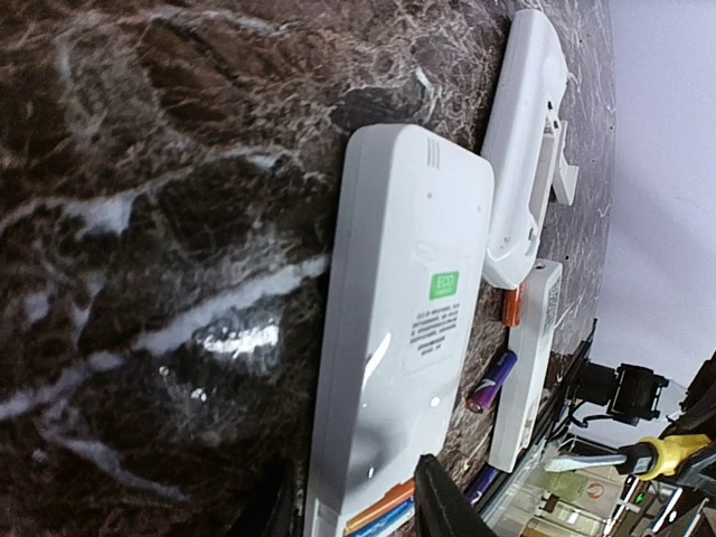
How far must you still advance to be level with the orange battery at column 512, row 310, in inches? 3.8 in along the approach axis.
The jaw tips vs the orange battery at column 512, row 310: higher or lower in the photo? The jaw tips are lower in the photo.
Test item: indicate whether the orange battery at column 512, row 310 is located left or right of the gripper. The answer is right.
